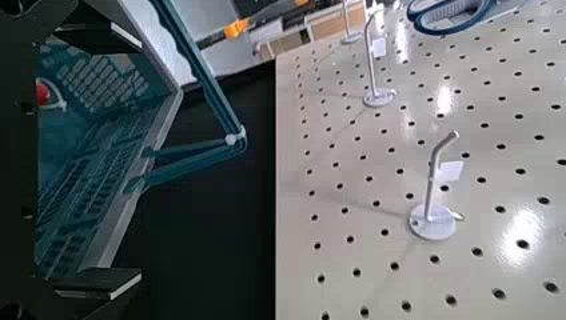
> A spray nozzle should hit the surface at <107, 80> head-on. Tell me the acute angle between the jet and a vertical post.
about 82°
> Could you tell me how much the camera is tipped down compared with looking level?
about 43°
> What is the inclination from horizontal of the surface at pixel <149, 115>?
about 3°
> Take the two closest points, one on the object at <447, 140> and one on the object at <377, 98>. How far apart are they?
about 16 centimeters
